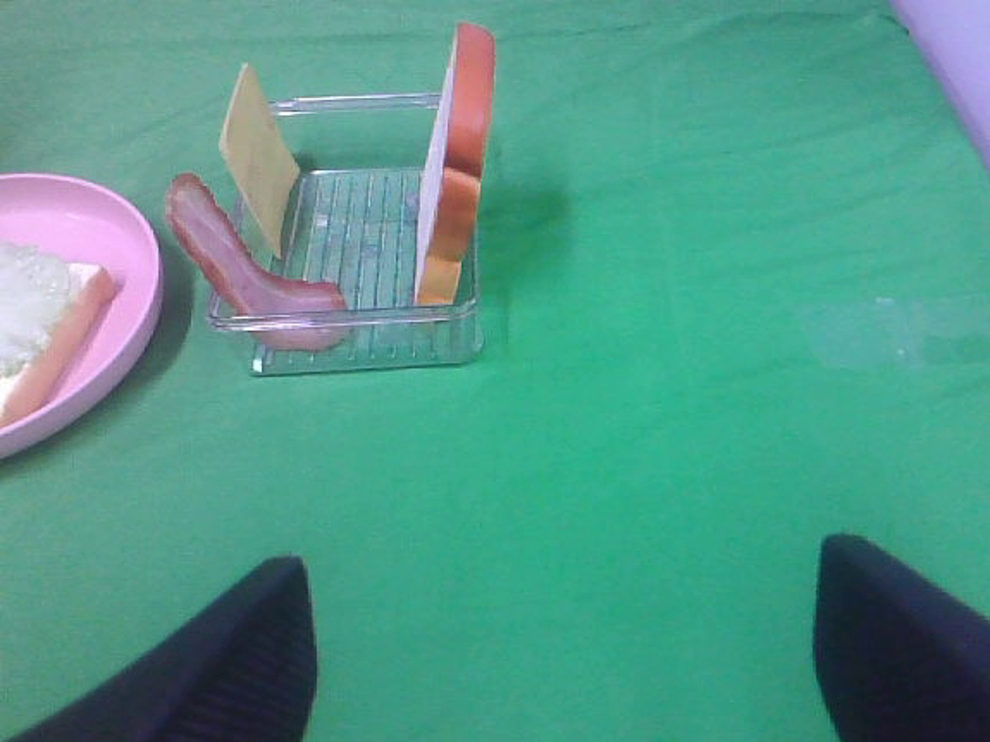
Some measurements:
from the fingertips, is the reddish-pink bacon strip under 250mm away
Answer: Nope.
